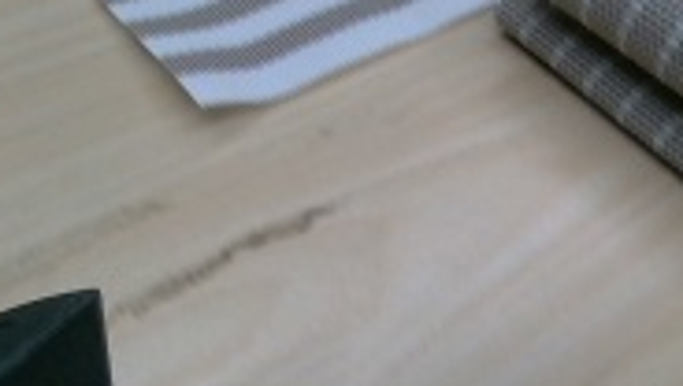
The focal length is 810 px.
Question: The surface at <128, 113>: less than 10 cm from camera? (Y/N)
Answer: N

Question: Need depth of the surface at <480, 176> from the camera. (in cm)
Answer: 21.0 cm

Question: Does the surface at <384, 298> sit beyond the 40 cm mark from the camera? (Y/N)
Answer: N

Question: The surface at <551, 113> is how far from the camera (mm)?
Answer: 223 mm

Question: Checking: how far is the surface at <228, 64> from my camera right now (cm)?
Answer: 23.8 cm

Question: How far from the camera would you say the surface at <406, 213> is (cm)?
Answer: 20.2 cm

